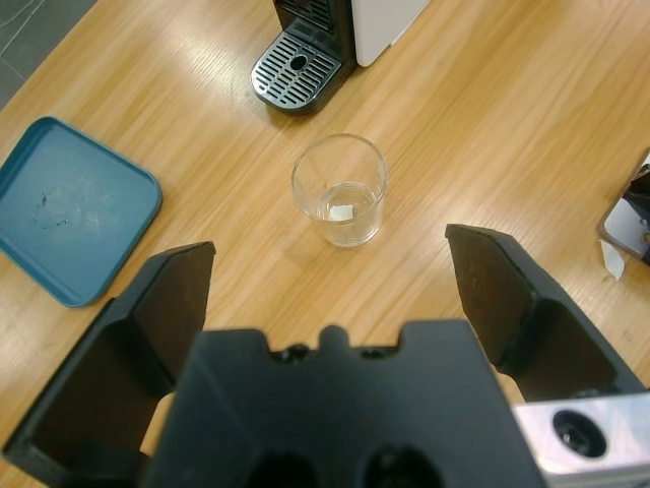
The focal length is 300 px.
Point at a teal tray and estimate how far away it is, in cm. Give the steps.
Location: (67, 222)
Edges: (25, 270), (106, 148)
Span in the image = √((106 − 25)² + (270 − 148)²) = 146 px
Physical span ≈ 17.1 cm
Depth = focal length × physical span ÷ span in the image = 300 × 17.1 ÷ 146 = 35.1 cm
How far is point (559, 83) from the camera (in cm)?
29.5
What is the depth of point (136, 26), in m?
0.40
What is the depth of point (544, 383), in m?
0.08
